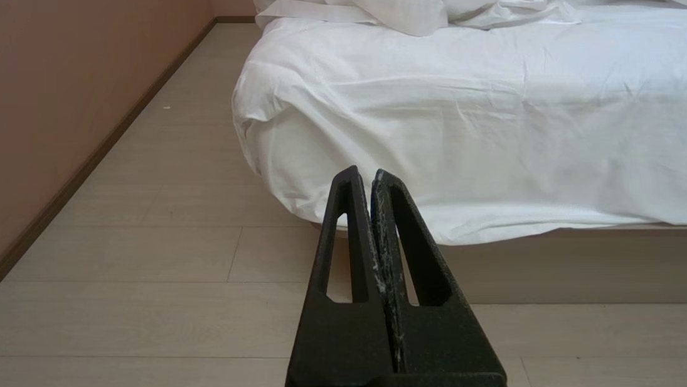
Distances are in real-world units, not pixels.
### Distance from the spot at pixel 529,109 to the spot at pixel 243,22? Answer in a sentence.
The spot at pixel 243,22 and the spot at pixel 529,109 are 95.6 inches apart.

### The spot at pixel 500,85 and the spot at pixel 243,22: which is further from the camera? Answer in a sentence.
Of the spot at pixel 500,85 and the spot at pixel 243,22, the more distant from the viewpoint is the spot at pixel 243,22.

### distance camera the spot at pixel 529,109
Answer in a sentence.
The estimated depth of the spot at pixel 529,109 from the camera is 22.7 inches.

